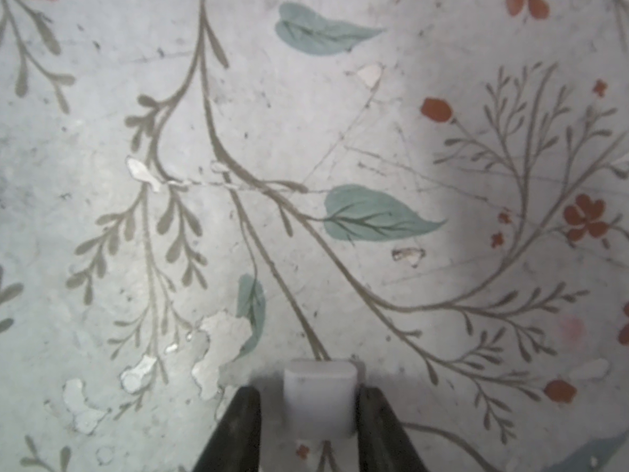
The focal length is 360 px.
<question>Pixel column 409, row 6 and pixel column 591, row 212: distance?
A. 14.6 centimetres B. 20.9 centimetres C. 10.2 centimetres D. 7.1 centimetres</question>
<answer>D. 7.1 centimetres</answer>
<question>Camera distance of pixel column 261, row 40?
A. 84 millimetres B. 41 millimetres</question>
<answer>A. 84 millimetres</answer>
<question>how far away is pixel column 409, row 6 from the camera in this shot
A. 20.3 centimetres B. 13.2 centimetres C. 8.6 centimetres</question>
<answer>C. 8.6 centimetres</answer>
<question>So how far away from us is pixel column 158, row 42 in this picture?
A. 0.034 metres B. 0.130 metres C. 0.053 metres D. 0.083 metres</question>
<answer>D. 0.083 metres</answer>
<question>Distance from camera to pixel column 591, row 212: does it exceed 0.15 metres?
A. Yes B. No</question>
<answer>B. No</answer>
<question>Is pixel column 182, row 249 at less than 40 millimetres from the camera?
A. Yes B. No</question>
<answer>B. No</answer>
